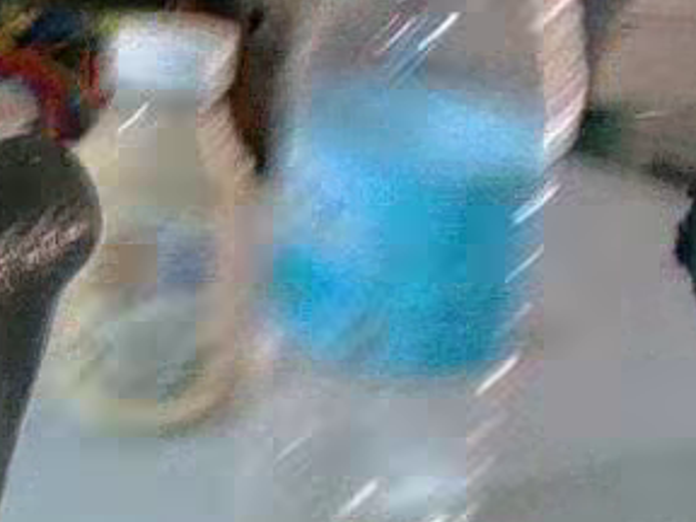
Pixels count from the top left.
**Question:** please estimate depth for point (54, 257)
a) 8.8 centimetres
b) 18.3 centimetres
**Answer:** a

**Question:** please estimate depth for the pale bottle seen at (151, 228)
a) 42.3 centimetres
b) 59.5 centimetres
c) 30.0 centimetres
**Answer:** c

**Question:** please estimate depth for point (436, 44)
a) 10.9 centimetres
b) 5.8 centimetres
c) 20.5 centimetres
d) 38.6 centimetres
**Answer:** c

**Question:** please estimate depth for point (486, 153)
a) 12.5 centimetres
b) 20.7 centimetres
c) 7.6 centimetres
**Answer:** b

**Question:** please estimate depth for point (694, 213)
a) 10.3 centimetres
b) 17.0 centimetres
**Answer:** a

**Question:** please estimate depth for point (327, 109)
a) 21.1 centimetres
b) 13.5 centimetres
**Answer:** a

